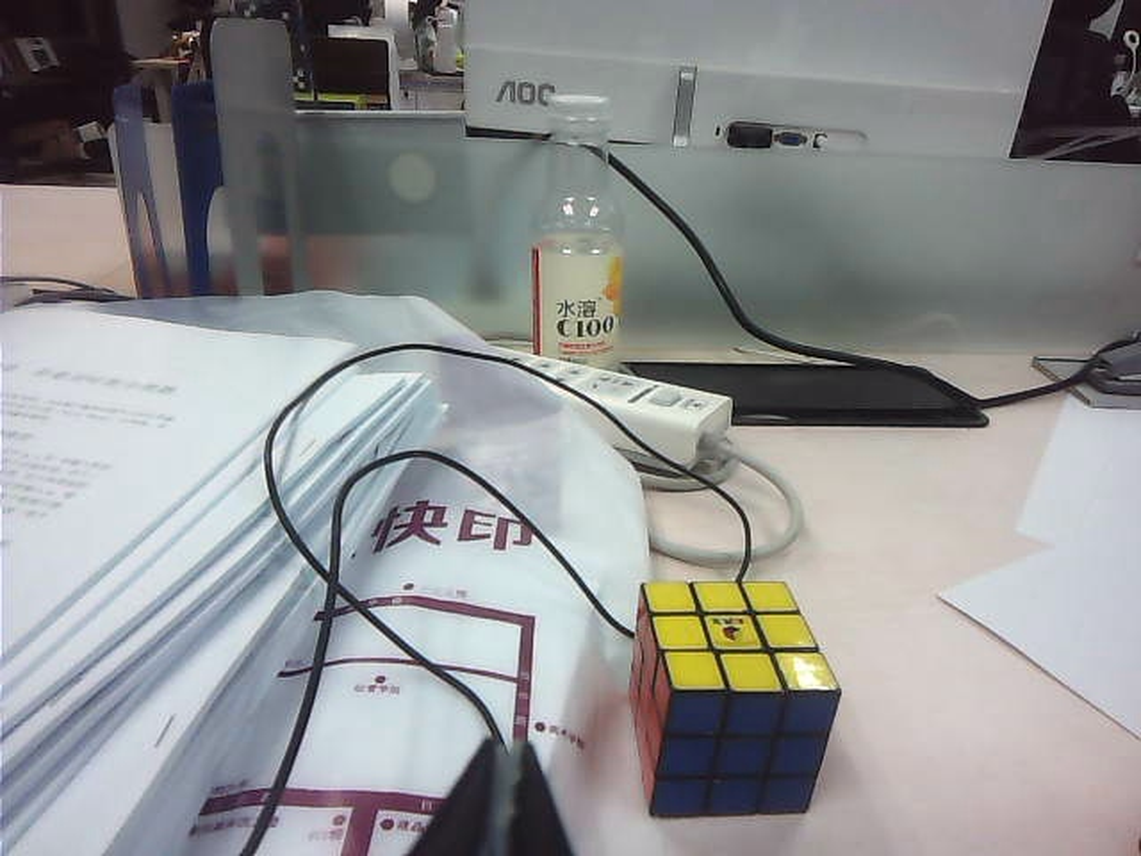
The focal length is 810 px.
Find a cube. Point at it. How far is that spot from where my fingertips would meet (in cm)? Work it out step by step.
Where the fingertips would meet: pixel (506, 754), depth ≈ 9.5 cm
Cube: pixel (735, 691), depth ≈ 25.8 cm
Forward = object depth - fingertip depth = 25.8 - 9.5 = 16.3 cm
Right of the fingertips ≈ 5.7 cm
Down from the fingertips ≈ 4.5 cm
Total distance = sqrt(forward^2 + right^2 + down^2) = sqrt(16.3^2 + 5.7^2 + 4.5^2) = 17.8 cm
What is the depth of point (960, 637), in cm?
37.6
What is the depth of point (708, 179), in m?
0.640
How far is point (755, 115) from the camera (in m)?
0.775
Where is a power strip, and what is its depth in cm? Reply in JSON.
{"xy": [671, 418], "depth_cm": 47.0}
